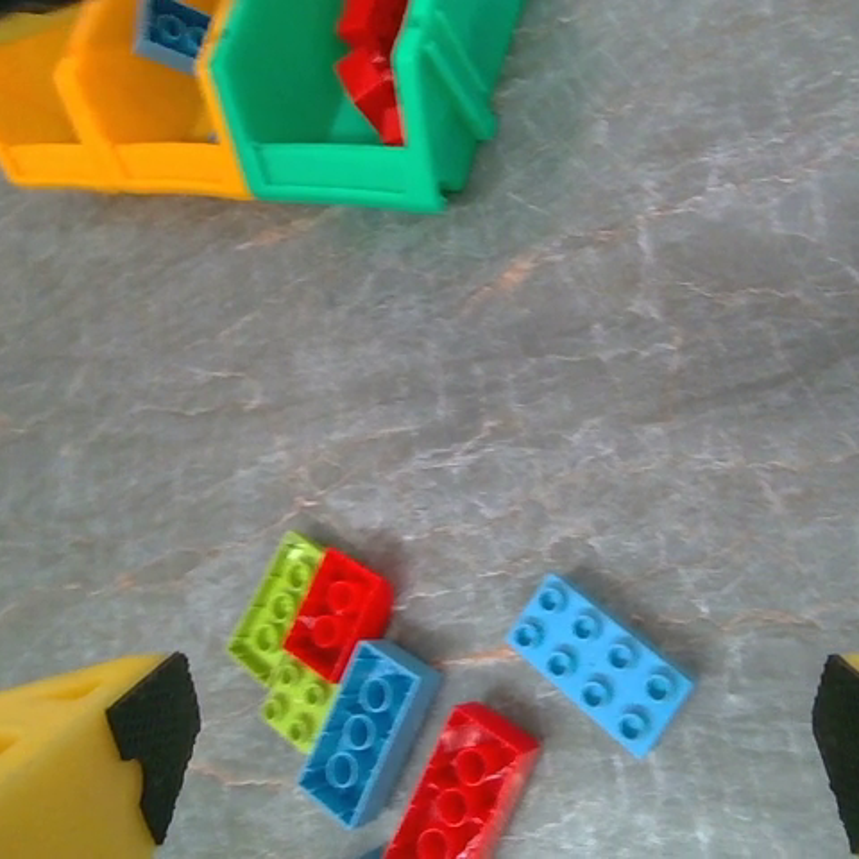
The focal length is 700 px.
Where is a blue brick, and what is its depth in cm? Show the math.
Position in the image: (607, 670)
Edges: (529, 604), (668, 722)
Span in the image = √((668 - 529)² + (722 - 604)²) = 182 px
True span ≈ 6.3 cm
Distance from the camera = focal length × true span / span in the image = 700 × 6.3 / 182 = 24.2 cm
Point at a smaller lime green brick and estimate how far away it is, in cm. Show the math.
Position in the image: (256, 639)
Edges: (247, 669), (302, 536)
Span in the image = √((302 - 247)² + (669 - 536)²) = 144 px
True span ≈ 6.5 cm
Distance from the camera = focal length × true span / span in the image = 700 × 6.5 / 144 = 31.6 cm
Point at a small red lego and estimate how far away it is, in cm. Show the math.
Position in the image: (467, 791)
Edges: (423, 776), (509, 816)
Span in the image = √((509 - 423)² + (816 - 776)²) = 95 px
True span ≈ 3.5 cm
Distance from the camera = focal length × true span / span in the image = 700 × 3.5 / 95 = 25.8 cm
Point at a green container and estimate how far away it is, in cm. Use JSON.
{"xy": [308, 147], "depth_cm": 33.8}
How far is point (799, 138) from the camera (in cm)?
28.6
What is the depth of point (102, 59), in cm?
39.9
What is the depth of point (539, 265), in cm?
32.2
